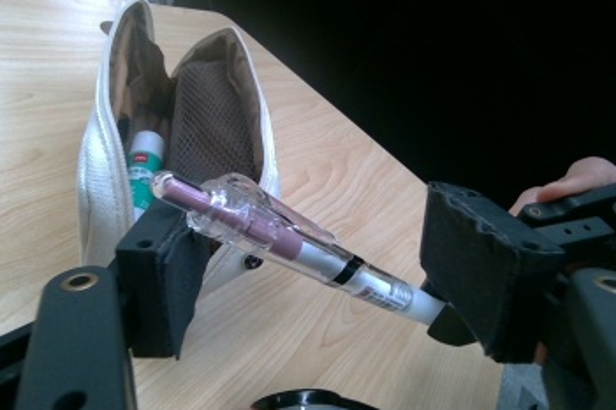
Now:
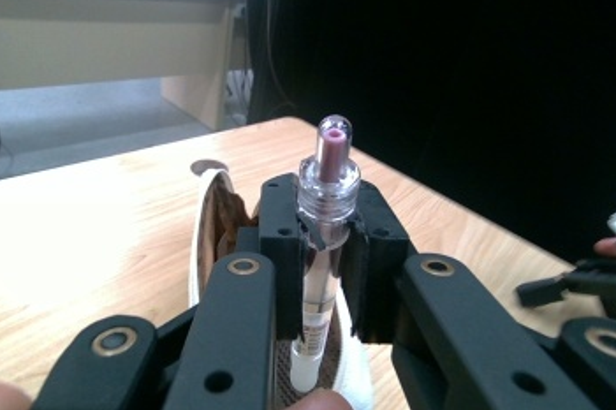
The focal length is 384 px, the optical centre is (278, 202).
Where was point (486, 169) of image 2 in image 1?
[390, 124]
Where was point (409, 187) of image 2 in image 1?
[326, 108]
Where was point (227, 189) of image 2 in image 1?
[148, 35]
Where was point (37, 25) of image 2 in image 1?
out of view
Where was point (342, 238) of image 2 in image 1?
moved
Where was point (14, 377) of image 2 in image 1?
out of view
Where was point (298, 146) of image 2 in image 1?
hidden
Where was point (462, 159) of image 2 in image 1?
[371, 110]
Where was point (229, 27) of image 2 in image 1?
out of view
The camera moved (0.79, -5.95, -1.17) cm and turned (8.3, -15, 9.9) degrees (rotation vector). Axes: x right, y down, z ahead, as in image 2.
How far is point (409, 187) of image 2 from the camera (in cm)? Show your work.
Match in image 1: (326, 108)
Lens distortion: small
With the camera's turn undone = (326, 108) rotated by (-8.3, 15, -9.9) degrees = (418, 145)
Shift in y = 145 - 187 = -42 px
Pixels from centre = 145 - 202 = -57 px
Depth = (focal length * move down - pixels from centre * move ahead) / shift = (384 * (-5.95) - (-57) * (-1.17)) / (-42) = (-2284.8 - 66.69) / (-42) = -2351.49 / (-42) = 56.0 cm
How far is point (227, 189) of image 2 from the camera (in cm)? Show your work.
Match in image 1: (148, 35)
Lens distortion: small
With the camera's turn undone = (148, 35) rotated by (-8.3, 15, -9.9) degrees = (237, 119)
Shift in y = 119 - 189 = -70 px
Pixels from centre = 119 - 202 = -83 px
Depth = (focal length * move down - pixels from centre * move ahead) / shift = (384 * (-5.95) - (-83) * (-1.17)) / (-70) = (-2284.8 - 97.11) / (-70) = -2381.91 / (-70) = 34.0 cm
